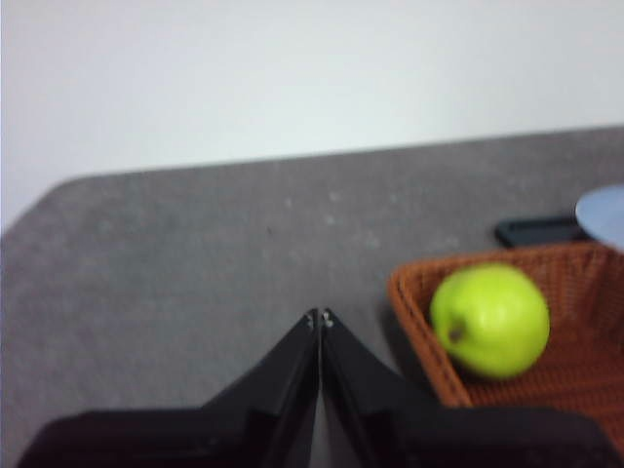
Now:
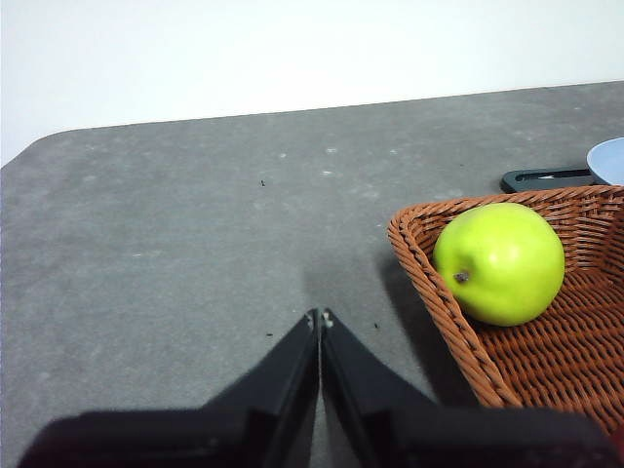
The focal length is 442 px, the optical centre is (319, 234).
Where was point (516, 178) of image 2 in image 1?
[508, 228]
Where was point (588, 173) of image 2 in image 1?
[576, 223]
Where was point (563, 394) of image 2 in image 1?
hidden
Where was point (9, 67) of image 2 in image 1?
[30, 117]
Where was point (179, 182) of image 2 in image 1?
[191, 229]
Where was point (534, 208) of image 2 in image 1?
[523, 263]
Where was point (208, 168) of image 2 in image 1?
[217, 214]
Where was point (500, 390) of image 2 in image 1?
hidden
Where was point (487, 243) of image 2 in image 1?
[477, 304]
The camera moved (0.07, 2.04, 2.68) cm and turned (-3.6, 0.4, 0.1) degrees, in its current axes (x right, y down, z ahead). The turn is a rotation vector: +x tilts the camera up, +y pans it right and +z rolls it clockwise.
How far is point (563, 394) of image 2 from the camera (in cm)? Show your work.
Same point in image 1: hidden, so can't triangulate
Estimated depth ≈ 23.5 cm
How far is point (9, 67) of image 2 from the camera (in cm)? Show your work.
Same point in image 1: (30, 117)
Lens distortion: small
Without the rotation = (30, 117) rotated by (3.6, -0.4, -0.1) degrees = (20, 87)
Disparity in y = 87 - 67 = 20 px
Pixels from centre = 87 - 234 = -147 px
Depth = (focal length × move down - pixels from centre × move ahead) / disparity = (442 × 2.04 - (-147) × 2.68) / 20 = (901.68 - (-393.96)) / 20 = 1295.64 / 20 = 64.8 cm
